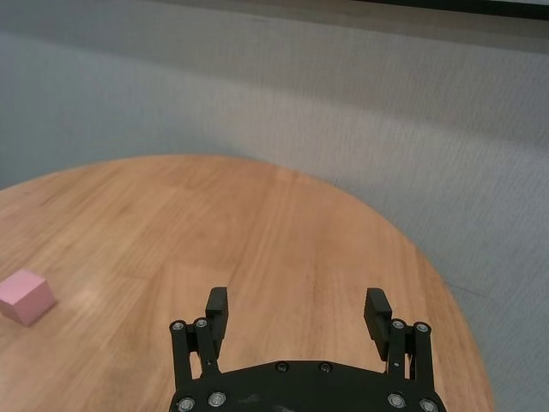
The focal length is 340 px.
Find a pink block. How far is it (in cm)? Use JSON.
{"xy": [26, 292], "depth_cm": 27.9}
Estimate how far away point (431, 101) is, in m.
0.399
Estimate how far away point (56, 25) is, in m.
0.605
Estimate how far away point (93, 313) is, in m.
0.302
